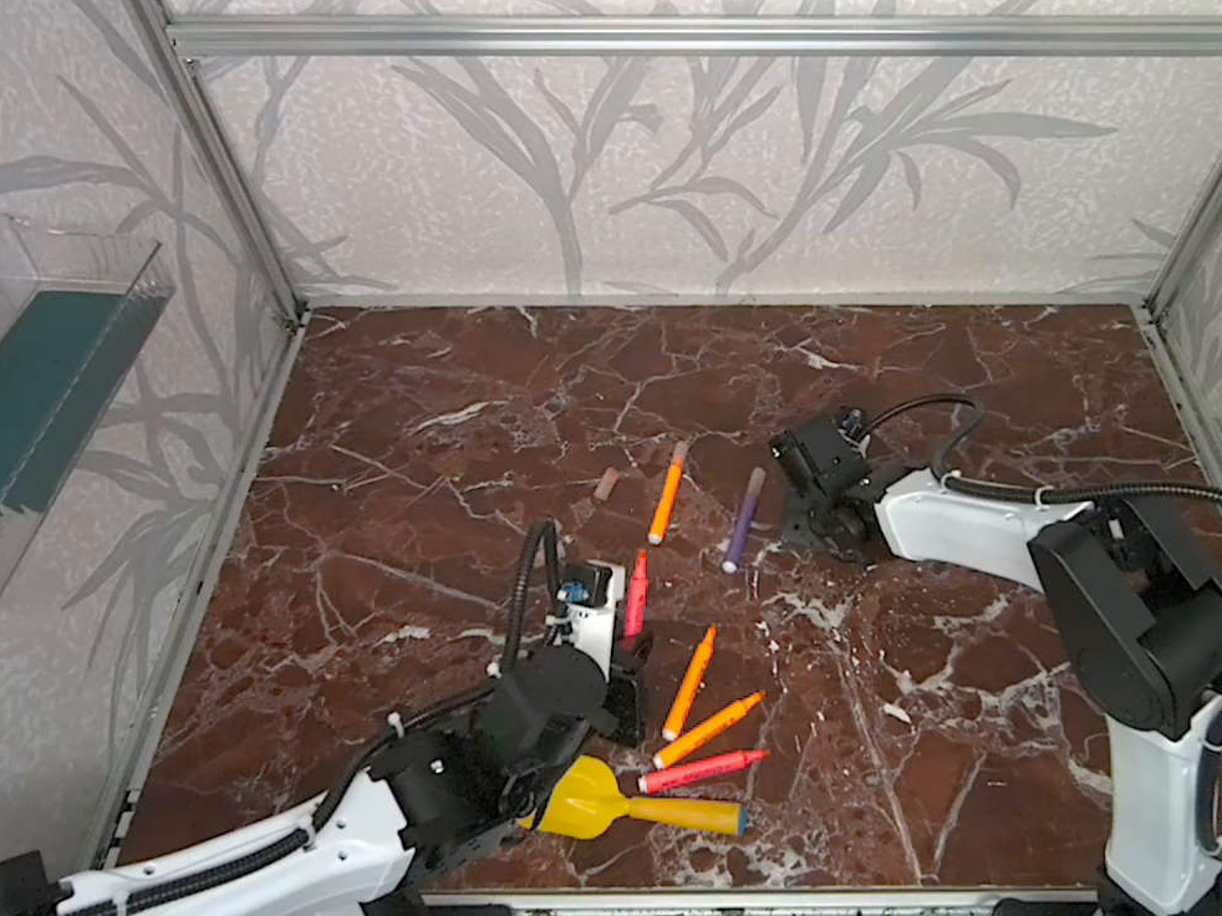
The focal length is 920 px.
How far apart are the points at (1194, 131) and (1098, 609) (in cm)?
79.5
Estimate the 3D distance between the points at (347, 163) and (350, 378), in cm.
26.6
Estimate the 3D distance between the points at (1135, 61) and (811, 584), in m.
0.681
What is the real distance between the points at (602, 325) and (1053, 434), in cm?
58.3
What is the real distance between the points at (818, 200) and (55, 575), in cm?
90.7
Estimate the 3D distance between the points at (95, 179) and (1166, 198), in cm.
121.3
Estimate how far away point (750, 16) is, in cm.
97.2
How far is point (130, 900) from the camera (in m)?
0.461
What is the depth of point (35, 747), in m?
0.803
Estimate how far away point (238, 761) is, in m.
0.859
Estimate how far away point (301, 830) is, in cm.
52.8
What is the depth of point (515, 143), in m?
1.094
